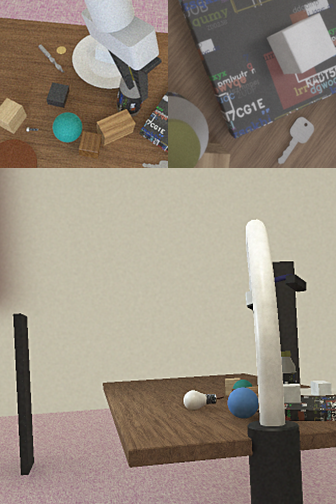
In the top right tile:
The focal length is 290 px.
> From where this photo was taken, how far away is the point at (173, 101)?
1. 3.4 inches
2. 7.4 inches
2
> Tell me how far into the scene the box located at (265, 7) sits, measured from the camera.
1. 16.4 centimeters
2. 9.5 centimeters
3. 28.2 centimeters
3
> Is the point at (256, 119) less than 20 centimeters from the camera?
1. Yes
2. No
2
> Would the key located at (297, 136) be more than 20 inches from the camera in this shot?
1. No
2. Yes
1
